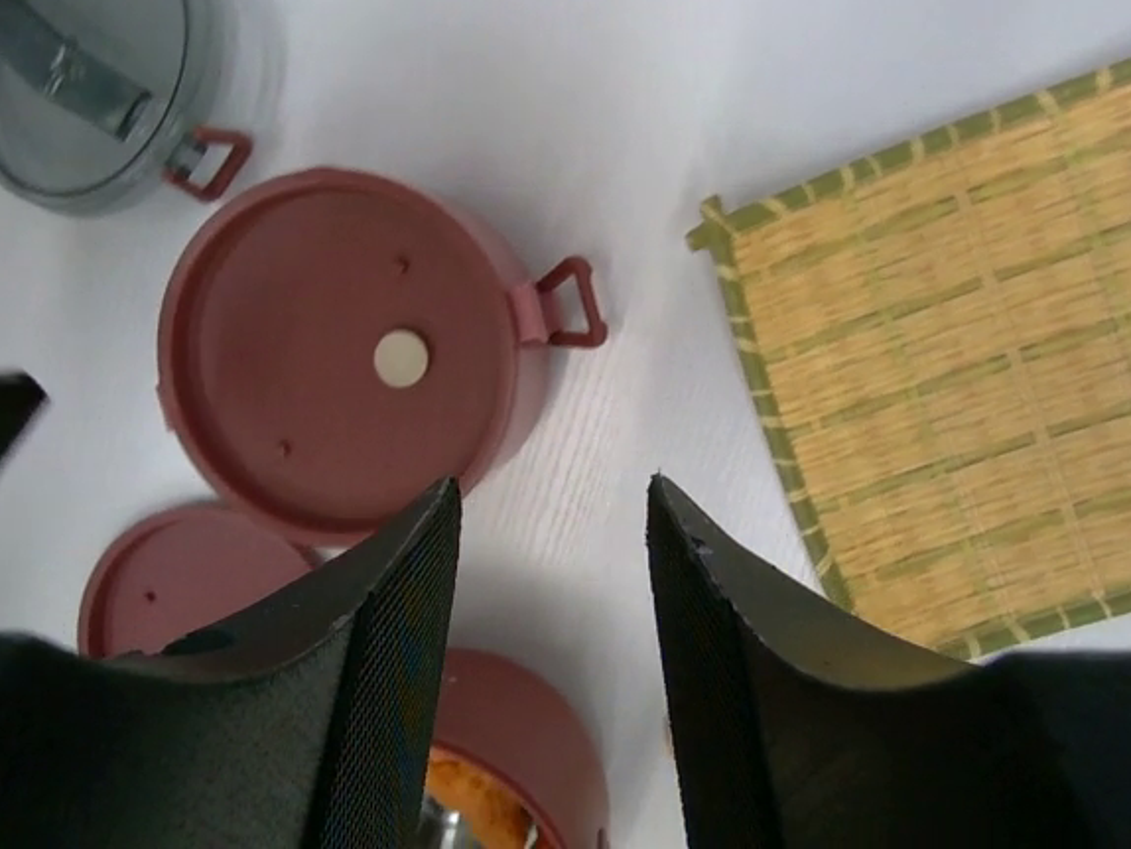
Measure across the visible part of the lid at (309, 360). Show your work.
Real size ≈ 14.3 cm
Opposite edges: (173, 428), (493, 271)
Size in pixels = sqrt((493 - 173)^2 + (428 - 271)^2) = 356 px
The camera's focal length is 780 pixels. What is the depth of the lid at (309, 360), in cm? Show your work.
Distance = focal length * real size / size in pixels = 780 * 14.3 / 356 = 31.3 cm
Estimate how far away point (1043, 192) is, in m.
0.31
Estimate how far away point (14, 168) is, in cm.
35.9
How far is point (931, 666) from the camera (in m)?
0.07
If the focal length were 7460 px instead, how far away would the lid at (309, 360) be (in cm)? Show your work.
Distance = focal length * real size / size in pixels = 7460 * 14.3 / 356 = 299.7 cm
